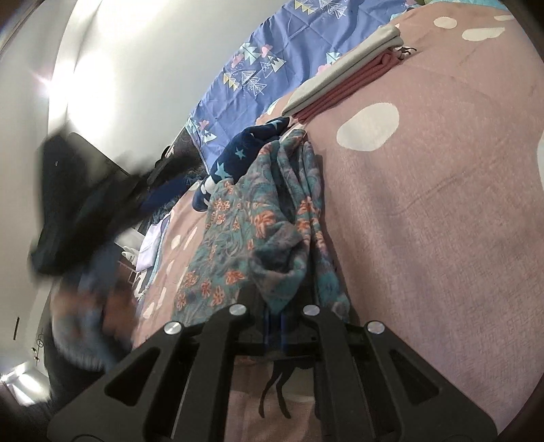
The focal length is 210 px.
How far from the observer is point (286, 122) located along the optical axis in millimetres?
516

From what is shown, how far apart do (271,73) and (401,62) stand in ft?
2.86

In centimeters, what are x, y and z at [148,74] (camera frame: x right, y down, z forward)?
(-92.8, -105.3, 109.7)

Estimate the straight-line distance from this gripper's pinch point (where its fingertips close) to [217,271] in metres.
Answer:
0.05

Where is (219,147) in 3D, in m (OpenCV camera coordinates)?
(-0.302, -0.384, 1.130)

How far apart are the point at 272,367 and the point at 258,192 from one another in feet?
0.41

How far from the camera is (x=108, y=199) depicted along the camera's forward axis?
0.09m

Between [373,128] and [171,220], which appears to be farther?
[171,220]

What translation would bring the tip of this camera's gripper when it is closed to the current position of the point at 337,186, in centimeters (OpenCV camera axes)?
(5.0, -5.8, 2.9)

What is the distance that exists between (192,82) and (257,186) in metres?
1.41

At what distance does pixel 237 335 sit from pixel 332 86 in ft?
0.98

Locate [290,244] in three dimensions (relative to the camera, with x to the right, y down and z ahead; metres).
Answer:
(0.010, 0.017, 0.114)

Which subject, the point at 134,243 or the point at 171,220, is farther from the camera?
the point at 134,243

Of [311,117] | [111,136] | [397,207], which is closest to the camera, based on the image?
[397,207]

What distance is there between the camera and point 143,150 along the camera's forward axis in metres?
1.58

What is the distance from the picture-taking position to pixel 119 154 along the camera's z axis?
165.0 centimetres

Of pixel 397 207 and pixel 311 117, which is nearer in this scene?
pixel 397 207

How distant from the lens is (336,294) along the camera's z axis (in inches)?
4.04

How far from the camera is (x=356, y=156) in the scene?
0.16 m

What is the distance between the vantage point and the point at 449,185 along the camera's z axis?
7.9 cm

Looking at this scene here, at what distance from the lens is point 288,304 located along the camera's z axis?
90 mm

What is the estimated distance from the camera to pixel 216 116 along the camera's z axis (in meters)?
1.10

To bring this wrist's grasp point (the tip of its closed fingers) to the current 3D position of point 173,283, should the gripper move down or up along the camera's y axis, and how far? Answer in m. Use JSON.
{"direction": "down", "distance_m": 0.122}

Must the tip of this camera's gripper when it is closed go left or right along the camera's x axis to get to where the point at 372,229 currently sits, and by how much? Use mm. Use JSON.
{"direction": "right", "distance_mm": 58}

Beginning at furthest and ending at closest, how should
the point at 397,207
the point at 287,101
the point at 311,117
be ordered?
the point at 287,101 → the point at 311,117 → the point at 397,207

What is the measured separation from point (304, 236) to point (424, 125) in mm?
117

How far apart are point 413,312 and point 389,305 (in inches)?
0.56
